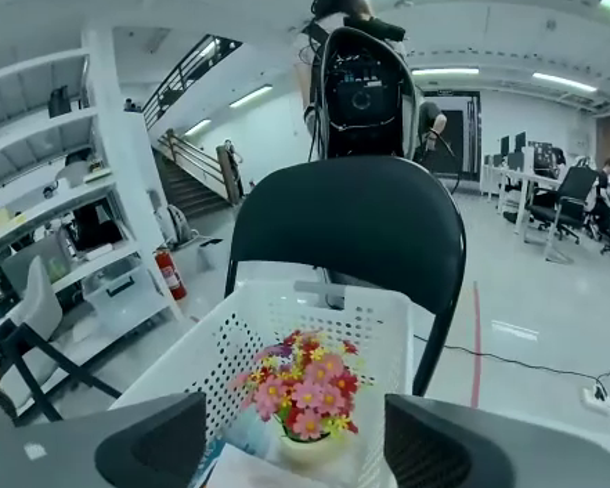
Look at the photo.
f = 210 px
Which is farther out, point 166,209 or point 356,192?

That's point 166,209.

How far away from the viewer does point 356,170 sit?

Close to 319 mm.

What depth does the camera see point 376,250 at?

Its depth is about 283 mm.

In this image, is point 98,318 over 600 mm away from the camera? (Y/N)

Y

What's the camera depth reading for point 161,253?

I'd estimate 1421 mm.

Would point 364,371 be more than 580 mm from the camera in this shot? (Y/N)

N

